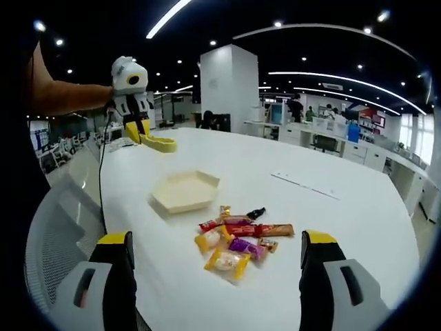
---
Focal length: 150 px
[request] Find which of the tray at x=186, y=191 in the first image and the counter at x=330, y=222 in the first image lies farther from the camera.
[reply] tray
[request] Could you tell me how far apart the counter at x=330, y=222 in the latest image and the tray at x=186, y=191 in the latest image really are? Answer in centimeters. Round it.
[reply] 44
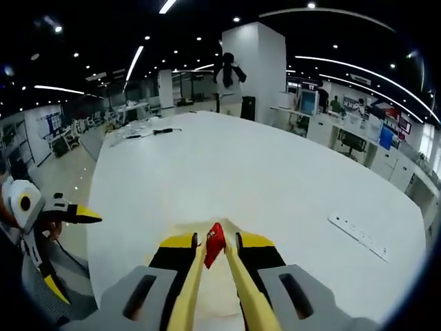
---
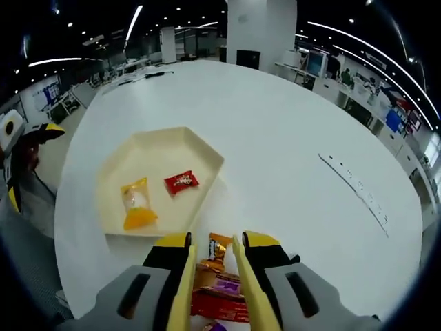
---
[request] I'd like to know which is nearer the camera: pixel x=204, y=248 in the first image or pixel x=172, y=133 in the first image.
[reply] pixel x=204, y=248 in the first image
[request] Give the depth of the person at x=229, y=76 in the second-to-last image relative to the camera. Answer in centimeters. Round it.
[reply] 181
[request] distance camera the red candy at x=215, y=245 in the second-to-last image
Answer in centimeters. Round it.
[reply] 11
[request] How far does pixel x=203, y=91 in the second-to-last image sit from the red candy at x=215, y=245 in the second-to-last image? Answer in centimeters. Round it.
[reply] 634
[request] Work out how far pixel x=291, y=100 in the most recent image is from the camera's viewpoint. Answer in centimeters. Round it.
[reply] 48
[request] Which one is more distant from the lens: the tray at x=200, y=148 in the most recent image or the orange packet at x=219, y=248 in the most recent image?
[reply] tray
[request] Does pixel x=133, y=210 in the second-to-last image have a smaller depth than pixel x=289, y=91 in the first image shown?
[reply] Yes
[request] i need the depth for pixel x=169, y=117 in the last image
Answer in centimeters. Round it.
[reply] 36
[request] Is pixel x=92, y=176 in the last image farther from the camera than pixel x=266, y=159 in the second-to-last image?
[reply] No
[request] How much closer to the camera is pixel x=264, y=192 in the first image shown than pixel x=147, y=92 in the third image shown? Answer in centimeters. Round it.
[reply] 9
